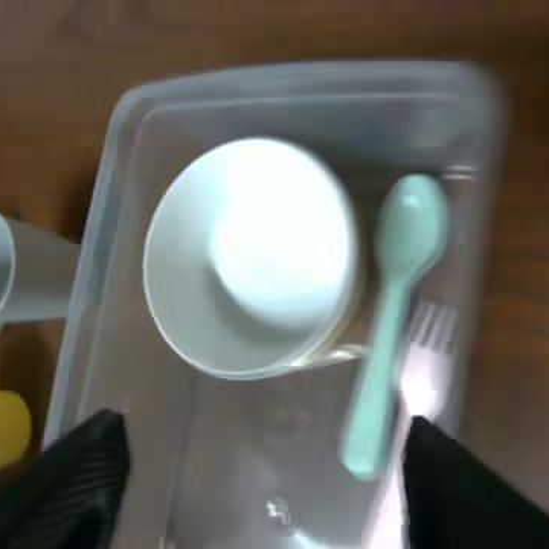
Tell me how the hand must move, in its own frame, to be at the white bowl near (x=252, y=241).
0.005 meters to the left, then 0.031 meters down, then 0.195 meters forward
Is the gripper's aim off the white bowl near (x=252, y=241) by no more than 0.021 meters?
no
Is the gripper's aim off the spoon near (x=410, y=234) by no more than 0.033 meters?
no
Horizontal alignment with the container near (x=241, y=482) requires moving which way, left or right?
left
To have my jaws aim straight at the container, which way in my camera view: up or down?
down
